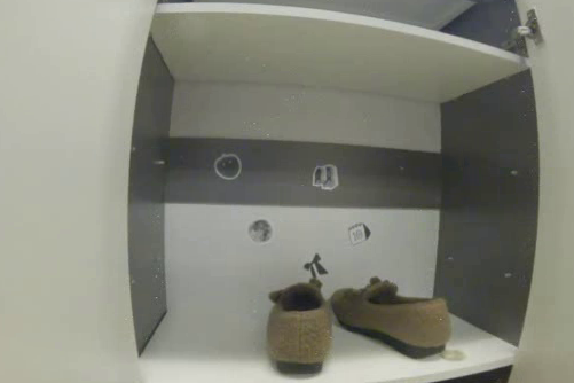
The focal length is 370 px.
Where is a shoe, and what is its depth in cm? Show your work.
Position in the image: (300, 320)
Endpoints: (267, 326), (331, 326)
Span in pixels = 331 - 267 = 64 px
True span ~ 7.5 cm
Distance from the camera = focal length * true span / span in pixels = 370 * 7.5 / 64 = 43.4 cm
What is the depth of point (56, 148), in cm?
18.1
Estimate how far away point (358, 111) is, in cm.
63.6
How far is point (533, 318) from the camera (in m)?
0.399
